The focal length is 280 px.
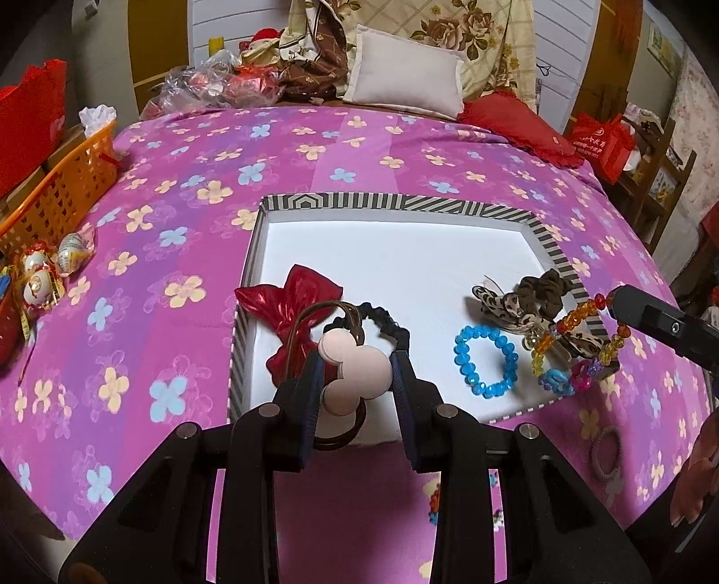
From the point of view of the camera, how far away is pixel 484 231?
31.1cm

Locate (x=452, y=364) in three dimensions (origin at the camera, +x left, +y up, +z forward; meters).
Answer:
(-0.076, -0.055, 0.204)

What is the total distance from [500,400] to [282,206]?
27.0cm

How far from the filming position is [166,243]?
0.257 meters

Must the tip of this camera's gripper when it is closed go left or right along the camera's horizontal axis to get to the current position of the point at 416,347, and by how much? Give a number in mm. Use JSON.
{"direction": "right", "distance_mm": 48}

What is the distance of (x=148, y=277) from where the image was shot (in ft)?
0.746

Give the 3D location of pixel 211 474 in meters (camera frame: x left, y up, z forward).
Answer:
(0.043, -0.053, 0.061)

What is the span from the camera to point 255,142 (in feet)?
1.382

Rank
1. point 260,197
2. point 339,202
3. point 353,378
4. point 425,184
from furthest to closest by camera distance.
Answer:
point 425,184 > point 260,197 > point 339,202 > point 353,378

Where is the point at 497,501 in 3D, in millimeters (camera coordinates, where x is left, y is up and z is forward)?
(-101, -148, 137)

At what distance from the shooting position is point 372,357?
115 mm

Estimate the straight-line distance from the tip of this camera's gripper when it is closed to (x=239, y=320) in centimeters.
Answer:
9.1

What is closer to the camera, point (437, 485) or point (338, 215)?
point (437, 485)

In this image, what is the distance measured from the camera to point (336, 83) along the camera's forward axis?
704 mm

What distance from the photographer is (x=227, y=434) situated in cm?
7.0

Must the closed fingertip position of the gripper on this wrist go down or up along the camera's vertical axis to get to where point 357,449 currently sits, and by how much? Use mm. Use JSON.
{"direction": "down", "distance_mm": 67}

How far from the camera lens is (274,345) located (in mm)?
200

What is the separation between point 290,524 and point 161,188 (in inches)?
17.63

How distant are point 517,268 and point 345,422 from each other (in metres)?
0.269

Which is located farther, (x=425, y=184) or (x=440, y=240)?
(x=425, y=184)

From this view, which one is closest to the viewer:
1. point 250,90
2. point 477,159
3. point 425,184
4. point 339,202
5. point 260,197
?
point 339,202

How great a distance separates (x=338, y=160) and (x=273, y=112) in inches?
13.22

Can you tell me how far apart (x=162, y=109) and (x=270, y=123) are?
42.8cm

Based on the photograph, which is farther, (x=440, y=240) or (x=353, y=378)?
(x=440, y=240)

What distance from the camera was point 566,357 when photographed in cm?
18.8

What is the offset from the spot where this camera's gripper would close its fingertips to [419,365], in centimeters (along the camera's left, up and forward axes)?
(-4.8, -1.9, 7.1)
